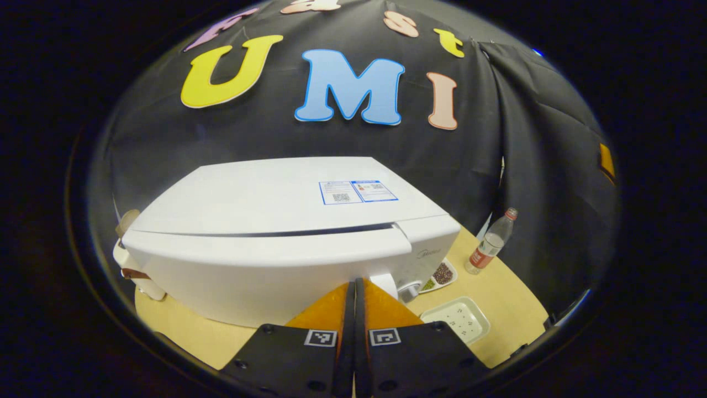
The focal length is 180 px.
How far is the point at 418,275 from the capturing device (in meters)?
0.190

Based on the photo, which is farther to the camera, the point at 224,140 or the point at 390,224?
the point at 224,140

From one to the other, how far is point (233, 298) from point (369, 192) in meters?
0.208

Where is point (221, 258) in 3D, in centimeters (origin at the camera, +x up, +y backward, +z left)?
(-4.8, -9.7, 9.7)

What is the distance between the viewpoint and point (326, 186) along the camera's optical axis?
0.219 m

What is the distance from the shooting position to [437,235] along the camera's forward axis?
0.152 meters

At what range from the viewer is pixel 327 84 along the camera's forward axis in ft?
1.366

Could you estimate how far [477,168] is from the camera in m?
0.683

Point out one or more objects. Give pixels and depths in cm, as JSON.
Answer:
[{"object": "microwave oven", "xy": [287, 243], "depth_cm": 12.2}]

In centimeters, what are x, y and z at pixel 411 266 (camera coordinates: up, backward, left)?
(-7.8, -17.0, -6.2)

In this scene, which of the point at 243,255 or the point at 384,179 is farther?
the point at 384,179

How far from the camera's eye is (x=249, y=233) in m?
0.127

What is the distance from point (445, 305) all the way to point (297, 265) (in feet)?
1.219

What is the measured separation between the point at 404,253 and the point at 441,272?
34.9 cm

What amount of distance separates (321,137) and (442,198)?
610 mm

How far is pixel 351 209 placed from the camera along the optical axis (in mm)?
174

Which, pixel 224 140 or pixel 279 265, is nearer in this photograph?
pixel 279 265

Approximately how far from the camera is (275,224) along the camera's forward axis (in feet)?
0.463
